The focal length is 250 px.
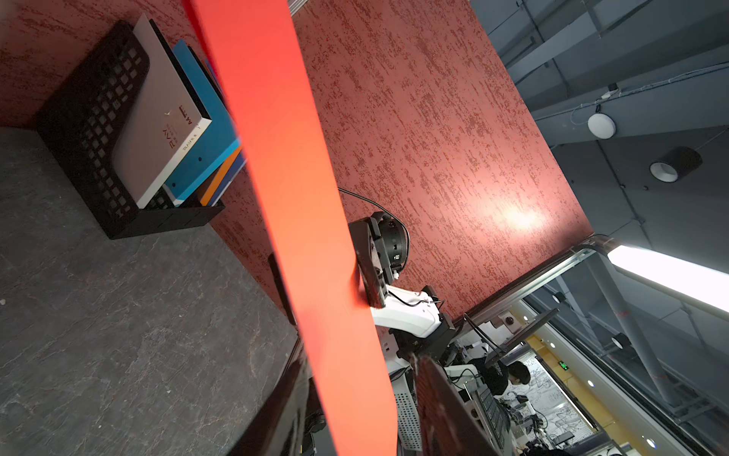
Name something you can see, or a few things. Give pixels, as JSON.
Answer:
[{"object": "sheet", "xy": [299, 197]}]

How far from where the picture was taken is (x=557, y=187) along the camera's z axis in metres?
0.76

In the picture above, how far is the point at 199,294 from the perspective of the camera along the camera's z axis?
0.61 m

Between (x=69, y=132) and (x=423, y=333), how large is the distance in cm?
76.0

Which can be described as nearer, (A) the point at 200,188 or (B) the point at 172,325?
(B) the point at 172,325

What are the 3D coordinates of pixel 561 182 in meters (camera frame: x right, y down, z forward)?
(0.594, -0.120, 0.758)

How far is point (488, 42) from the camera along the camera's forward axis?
694mm

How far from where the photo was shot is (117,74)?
46.5cm

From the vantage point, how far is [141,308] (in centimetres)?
48.2

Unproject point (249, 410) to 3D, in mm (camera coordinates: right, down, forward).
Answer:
(-241, 369, 548)

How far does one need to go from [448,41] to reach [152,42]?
0.68 meters

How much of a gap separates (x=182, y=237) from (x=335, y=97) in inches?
21.42

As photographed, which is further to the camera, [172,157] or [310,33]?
[310,33]

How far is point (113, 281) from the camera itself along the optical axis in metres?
0.47

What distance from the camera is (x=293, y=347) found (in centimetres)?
78.4

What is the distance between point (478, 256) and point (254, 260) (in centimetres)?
73.0

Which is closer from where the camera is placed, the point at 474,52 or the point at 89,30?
the point at 89,30

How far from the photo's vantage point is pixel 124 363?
1.355ft
